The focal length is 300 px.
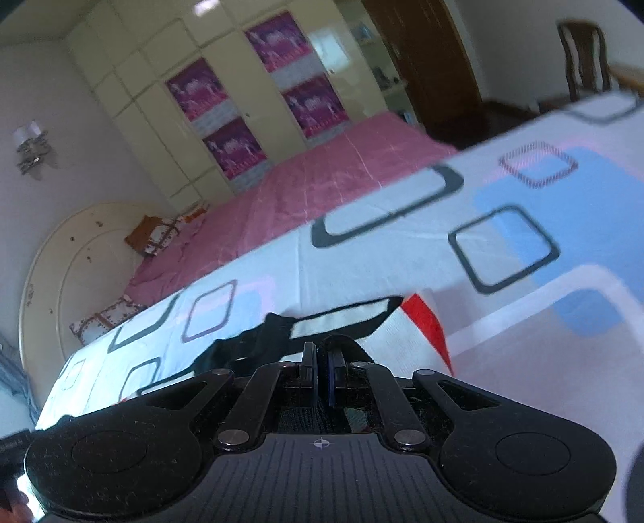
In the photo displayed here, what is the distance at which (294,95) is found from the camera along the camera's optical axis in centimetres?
204.0

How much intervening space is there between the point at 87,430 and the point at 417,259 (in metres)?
0.340

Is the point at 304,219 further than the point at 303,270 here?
Yes

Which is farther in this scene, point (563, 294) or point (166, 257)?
point (166, 257)

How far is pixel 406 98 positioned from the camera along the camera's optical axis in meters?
2.404

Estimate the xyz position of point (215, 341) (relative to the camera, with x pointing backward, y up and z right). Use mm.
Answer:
(-393, -87, -148)

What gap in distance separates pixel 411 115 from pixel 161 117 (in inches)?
89.06

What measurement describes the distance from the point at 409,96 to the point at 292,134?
1.276 m

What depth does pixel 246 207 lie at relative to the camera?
5.469 ft

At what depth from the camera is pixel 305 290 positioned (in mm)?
394

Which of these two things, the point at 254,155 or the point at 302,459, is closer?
the point at 302,459

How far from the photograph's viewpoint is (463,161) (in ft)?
1.457

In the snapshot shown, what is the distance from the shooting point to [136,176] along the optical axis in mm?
2046

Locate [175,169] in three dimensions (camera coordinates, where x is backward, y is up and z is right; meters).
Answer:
(-2.262, 0.936, -1.272)

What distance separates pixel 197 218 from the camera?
2.104 meters

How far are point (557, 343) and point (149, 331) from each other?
65.1cm

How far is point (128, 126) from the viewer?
6.340ft
